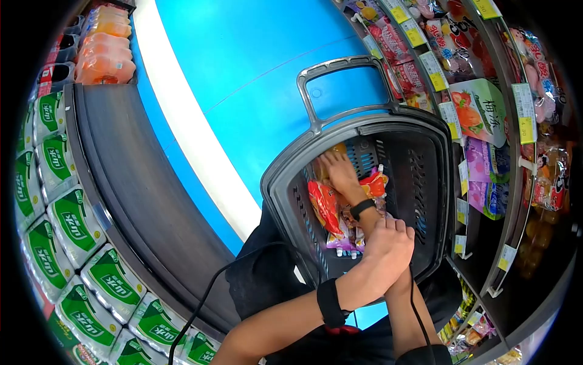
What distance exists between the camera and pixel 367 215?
41.7 centimetres

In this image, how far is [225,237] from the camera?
760 millimetres

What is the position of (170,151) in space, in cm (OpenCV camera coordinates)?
(-56.3, -16.1, 65.1)

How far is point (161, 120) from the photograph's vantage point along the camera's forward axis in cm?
60.4

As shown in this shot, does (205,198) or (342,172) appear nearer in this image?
(342,172)

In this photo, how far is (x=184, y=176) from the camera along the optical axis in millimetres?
684

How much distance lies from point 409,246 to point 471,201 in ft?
0.999

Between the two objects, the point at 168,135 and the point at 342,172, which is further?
the point at 168,135

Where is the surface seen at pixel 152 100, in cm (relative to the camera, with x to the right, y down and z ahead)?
(-66.2, -39.6, 56.5)

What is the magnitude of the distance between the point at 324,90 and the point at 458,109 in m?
0.449

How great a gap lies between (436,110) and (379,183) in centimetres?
29.6

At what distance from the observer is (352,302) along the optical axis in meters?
0.189

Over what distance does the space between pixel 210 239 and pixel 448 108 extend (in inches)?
36.41

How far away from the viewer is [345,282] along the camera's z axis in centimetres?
20.3

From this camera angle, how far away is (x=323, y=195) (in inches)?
18.70

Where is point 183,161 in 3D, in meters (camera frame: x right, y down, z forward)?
(-0.494, -0.114, 0.670)

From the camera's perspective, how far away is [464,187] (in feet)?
1.040

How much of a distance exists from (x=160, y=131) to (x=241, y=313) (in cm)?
77.3

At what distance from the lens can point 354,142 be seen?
1.918 ft

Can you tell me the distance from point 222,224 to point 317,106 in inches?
24.18

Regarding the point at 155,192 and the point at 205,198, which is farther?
the point at 205,198
